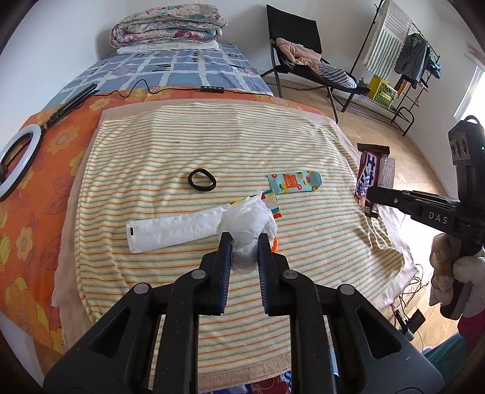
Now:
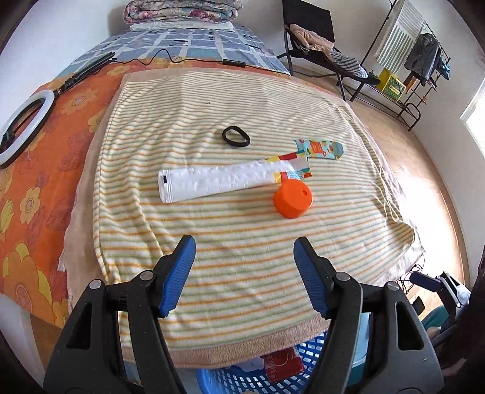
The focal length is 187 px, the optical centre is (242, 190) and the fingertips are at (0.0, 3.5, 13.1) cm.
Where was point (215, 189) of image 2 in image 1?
[178, 240]
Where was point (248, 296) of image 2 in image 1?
[211, 338]
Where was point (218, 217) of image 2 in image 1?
[181, 266]
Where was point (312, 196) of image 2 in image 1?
[281, 239]
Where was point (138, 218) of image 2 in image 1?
[111, 267]
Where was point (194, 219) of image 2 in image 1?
[160, 268]
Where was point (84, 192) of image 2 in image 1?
[67, 239]
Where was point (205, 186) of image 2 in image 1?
[168, 238]
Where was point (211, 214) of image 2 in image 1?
[175, 263]
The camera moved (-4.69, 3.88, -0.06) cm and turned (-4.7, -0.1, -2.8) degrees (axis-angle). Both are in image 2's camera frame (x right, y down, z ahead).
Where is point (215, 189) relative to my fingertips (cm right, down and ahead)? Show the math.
In image 1: (178, 240)
Lens distortion: too large to triangulate
Depth by eye ≈ 21.0 cm
Right of the camera = (x - centre x) × depth / focal length = (215 - 242) × 21.0 / 187 = -3.0 cm
Down from the camera = (y - centre y) × depth / focal length = (189 - 190) × 21.0 / 187 = -0.1 cm
Offset = (right, down, depth) - fingertips = (-3.0, -0.1, 21.0) - (0.0, 3.5, 13.1) = (-3.0, -3.6, 7.9) cm
Between the fingers? no
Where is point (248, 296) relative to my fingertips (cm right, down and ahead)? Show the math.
In image 1: (211, 338)
Lens distortion: too large to triangulate
Depth by eye ≈ 16.7 cm
Right of the camera ≈ 0.5 cm
Down from the camera ≈ 10.7 cm
Offset = (right, down, depth) - fingertips = (0.5, 10.7, 16.7) - (0.0, 3.5, 13.1) = (0.5, 7.2, 3.6) cm
Between the fingers? no
